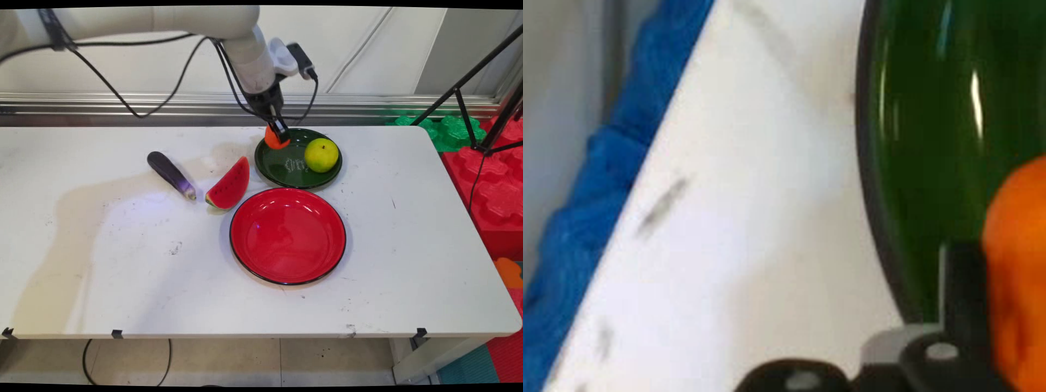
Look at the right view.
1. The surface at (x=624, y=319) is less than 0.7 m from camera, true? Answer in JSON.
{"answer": true}
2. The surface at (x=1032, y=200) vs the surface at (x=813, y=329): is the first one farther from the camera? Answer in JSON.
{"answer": false}
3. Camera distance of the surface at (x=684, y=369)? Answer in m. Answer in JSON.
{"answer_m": 0.324}
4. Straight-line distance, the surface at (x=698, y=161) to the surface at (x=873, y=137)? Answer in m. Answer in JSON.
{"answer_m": 0.062}
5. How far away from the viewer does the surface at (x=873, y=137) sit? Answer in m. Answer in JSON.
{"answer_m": 0.277}
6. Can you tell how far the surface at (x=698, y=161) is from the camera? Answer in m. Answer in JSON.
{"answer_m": 0.322}
